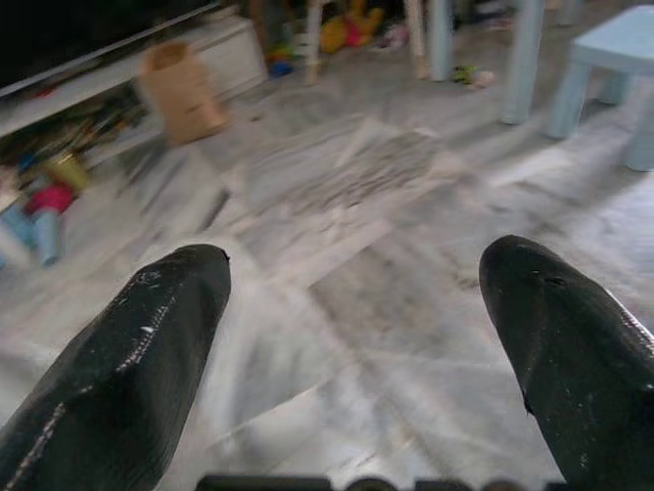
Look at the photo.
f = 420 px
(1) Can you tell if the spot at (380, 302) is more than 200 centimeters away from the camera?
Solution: Nope
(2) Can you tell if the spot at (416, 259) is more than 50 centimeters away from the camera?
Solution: Yep
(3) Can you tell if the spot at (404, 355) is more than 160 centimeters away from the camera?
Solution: Nope
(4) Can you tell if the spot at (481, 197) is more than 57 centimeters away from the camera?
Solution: Yep
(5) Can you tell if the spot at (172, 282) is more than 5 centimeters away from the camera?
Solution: Yep
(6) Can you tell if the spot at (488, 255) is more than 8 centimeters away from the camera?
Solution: Yep
